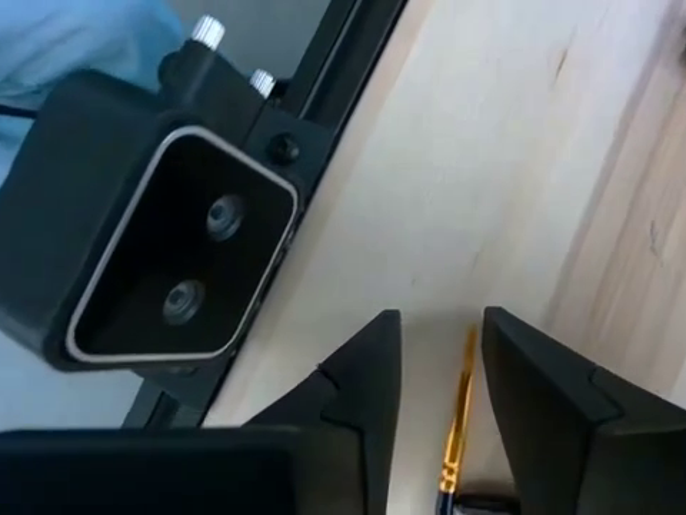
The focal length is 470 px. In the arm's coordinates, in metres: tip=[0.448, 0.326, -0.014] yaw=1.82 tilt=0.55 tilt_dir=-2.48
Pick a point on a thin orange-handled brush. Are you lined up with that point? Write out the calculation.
Thin orange-handled brush: pixel (460, 415)
Going straight down, the gripper lands at: (452, 334)
Gap right in the picture ≈ 0.002 m
Gap up in the picture ≈ -0.017 m
Picture right, in the arm's axes = (cos(yaw), sin(yaw)) = (cos(1.82), sin(1.82)) = (-0.247, 0.969)
Picture up, in the arm's axes = (-sin(yaw), cos(yaw)) = (-0.969, -0.247)
Move = gap right * picture right + gap up * picture up = 0.002 * (-0.247, 0.969) + (-0.017) * (-0.969, -0.247) = (0.016, 0.006) m
New position = tip + move = (0.448, 0.326) + (0.016, 0.006) = (0.464, 0.332) m
Length of the move = sqrt(0.016^2 + 0.006^2) = 0.017 m
Lined up (within 0.02 m)? 0.017 < 0.02, so yes
